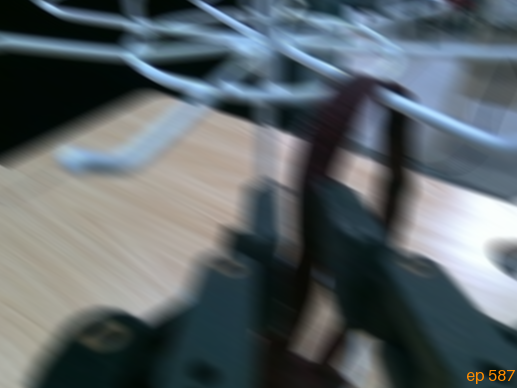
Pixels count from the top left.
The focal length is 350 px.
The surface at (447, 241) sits 31.9cm from the camera.
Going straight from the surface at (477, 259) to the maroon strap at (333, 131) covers 29.0cm.
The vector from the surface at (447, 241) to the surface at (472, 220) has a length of 4.5cm.
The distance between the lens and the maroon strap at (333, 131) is 8.4cm.
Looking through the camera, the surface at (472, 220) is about 33.9cm away.
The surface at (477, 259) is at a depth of 30.3cm.
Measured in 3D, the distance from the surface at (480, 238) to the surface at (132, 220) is 33.6cm.
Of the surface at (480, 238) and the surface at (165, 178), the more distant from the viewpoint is the surface at (165, 178).
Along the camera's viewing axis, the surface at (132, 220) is 35.1cm out.
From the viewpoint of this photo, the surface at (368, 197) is 37.0cm away.
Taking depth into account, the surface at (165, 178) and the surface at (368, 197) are 22.5cm apart.
